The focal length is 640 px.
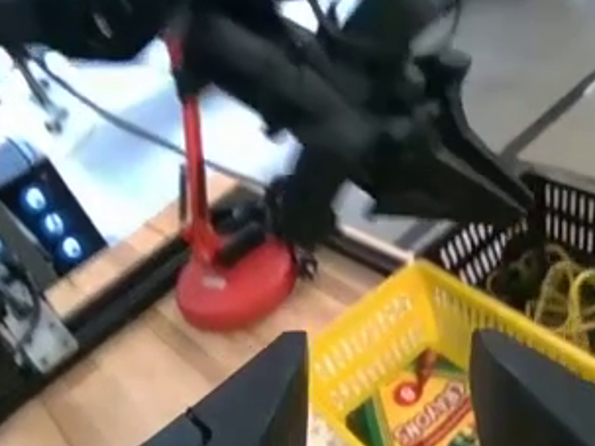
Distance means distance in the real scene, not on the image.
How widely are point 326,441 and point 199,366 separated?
0.323 meters

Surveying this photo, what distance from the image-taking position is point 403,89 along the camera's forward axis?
33.0 centimetres

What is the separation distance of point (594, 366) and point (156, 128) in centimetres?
319.9

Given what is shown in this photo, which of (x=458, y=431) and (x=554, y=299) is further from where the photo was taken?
(x=554, y=299)

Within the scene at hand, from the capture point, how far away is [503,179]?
1.099 feet

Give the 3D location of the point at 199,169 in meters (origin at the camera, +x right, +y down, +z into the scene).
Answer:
(-0.109, -0.059, 0.731)

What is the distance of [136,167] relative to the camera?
3.071 metres

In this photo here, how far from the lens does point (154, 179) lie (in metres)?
2.917

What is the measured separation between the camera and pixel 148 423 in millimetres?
643

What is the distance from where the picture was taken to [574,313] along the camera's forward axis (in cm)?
38.4

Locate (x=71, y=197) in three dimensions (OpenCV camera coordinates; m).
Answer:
(-0.829, -0.091, 2.430)

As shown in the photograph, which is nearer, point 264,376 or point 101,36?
point 264,376

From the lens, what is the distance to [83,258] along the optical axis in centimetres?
246.4

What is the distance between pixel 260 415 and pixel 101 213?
2.872m

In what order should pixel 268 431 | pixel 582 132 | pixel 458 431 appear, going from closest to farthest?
pixel 268 431 < pixel 458 431 < pixel 582 132

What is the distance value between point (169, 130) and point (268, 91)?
119.14 inches

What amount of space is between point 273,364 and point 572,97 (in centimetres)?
249.1

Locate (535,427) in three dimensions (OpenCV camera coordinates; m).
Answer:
(0.030, 0.026, 0.077)

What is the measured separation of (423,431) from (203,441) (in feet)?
1.010

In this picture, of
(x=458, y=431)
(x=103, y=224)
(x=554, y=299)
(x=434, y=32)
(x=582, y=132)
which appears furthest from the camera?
(x=103, y=224)

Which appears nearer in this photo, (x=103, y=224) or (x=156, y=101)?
(x=103, y=224)

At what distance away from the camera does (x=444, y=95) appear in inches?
13.86

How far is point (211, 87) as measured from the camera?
36.4 cm
